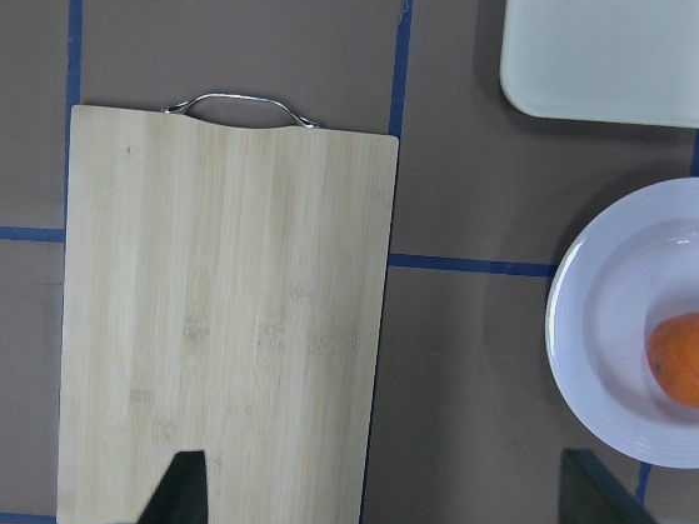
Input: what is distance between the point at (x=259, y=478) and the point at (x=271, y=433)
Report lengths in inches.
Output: 1.5 in
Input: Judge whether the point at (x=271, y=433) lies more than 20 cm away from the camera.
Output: Yep
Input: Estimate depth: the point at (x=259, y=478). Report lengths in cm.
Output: 46.3 cm
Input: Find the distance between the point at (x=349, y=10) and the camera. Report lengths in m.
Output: 0.428 m
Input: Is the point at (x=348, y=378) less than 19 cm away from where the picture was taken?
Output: Nope
